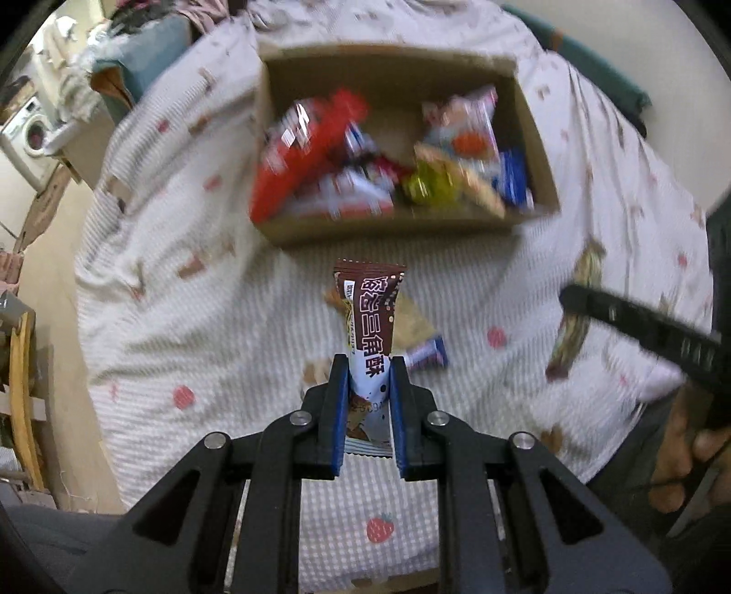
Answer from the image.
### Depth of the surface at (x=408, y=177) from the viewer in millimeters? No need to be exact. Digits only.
301

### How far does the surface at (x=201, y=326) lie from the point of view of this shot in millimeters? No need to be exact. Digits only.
239

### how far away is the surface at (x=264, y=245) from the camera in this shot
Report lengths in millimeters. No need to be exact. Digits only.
278

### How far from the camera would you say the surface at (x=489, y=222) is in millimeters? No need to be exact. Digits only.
249

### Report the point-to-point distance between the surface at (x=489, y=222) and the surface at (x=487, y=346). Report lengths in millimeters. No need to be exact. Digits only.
124

